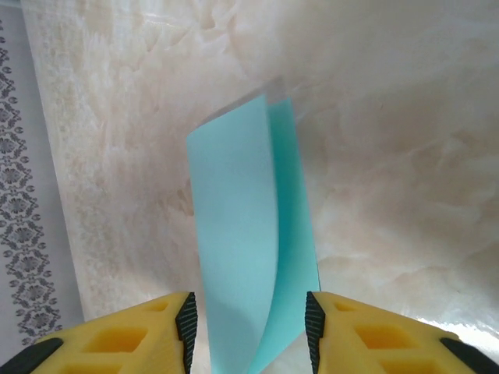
(1) The paper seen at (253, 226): still ahead of the fingertips after they advance 12 cm in the direction they face? (yes/no)
Solution: No.
